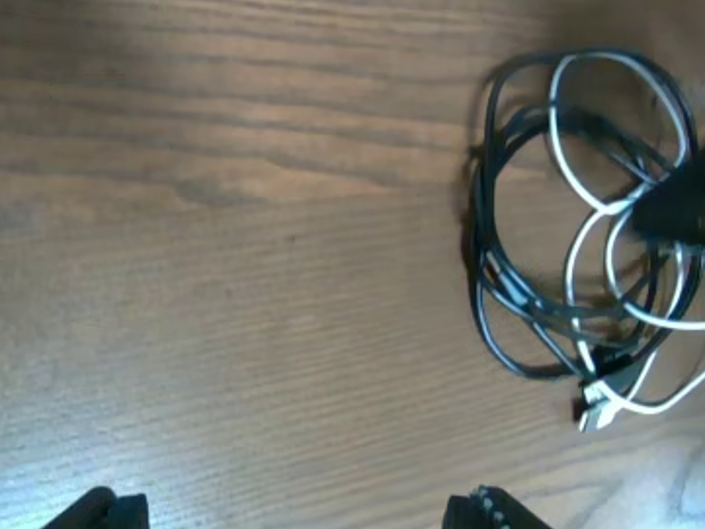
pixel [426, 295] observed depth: 319mm
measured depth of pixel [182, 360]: 254mm
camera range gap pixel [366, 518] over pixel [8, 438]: 73mm
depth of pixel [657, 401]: 402mm
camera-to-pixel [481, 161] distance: 343mm
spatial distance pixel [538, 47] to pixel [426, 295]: 162mm
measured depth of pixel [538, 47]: 372mm
